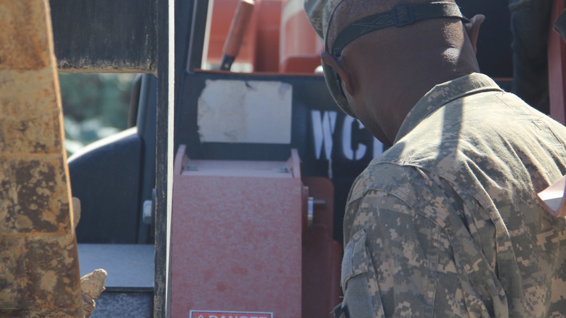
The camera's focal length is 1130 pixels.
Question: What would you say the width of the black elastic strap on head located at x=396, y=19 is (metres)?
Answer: Best guess: 0.023 metres.

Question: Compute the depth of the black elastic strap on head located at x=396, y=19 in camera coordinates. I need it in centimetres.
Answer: Somewhere near 138.5 centimetres.

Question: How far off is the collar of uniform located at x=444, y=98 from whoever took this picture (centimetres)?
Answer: I'd say 133.1 centimetres.

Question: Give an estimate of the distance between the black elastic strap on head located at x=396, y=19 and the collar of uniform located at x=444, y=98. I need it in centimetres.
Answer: Somewhere around 12.2 centimetres.

